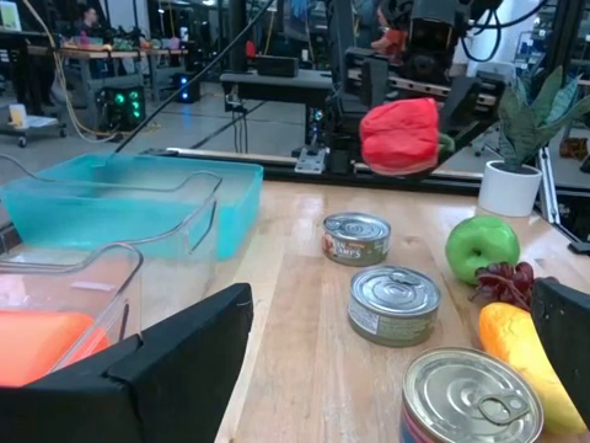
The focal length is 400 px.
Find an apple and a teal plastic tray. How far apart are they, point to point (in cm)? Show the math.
Apple: at (481, 245), depth ≈ 44.0 cm
Teal plastic tray: at (94, 208), depth ≈ 42.9 cm
Offset in the image plane ≈ 42.5 cm
Depth offset = 44.0 - 42.9 = 1.1 cm
Distance = sqrt(offset in the image plane^2 + depth offset^2) = sqrt(42.5^2 + 1.1^2) = 42.5 cm
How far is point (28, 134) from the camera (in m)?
3.693
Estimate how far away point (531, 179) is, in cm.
67.7
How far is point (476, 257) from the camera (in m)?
0.446
